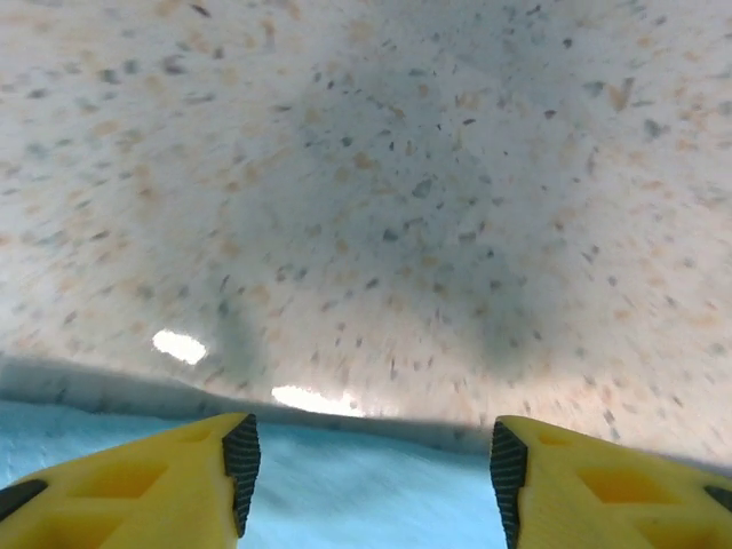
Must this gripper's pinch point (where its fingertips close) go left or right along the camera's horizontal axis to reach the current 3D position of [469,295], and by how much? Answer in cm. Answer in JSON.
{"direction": "right", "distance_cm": 2.2}

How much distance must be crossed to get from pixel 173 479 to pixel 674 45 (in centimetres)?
11.5

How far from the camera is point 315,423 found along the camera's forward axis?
0.11 m

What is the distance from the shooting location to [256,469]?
98 millimetres

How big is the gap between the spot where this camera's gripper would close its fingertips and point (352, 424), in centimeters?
1.6

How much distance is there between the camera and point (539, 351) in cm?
10.2

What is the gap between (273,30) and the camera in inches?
3.25

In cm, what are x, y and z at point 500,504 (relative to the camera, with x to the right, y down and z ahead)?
(2.9, 4.9, 9.5)

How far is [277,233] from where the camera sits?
94 millimetres

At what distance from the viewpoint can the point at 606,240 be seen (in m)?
0.09

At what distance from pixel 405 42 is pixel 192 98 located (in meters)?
0.04

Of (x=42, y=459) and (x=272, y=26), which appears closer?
(x=272, y=26)

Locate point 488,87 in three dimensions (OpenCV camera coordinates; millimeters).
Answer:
(24, -36, 85)

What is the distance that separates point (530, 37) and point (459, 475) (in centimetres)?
10.0

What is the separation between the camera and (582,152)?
0.09 metres

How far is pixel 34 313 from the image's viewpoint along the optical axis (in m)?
0.10

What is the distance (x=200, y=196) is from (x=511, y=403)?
85 mm

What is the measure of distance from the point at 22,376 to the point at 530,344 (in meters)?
0.12

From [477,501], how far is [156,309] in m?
0.09

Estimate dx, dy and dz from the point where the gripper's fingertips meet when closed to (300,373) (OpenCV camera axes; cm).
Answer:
(-1.7, -1.1, 1.1)

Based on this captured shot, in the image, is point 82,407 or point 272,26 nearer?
point 272,26

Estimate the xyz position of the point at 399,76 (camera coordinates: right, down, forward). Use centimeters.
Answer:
(0.6, -3.8, 8.5)

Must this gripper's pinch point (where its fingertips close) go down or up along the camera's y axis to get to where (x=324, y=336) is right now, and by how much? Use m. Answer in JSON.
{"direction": "up", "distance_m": 0.020}

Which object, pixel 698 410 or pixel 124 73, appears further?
pixel 698 410

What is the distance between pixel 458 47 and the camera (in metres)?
0.08
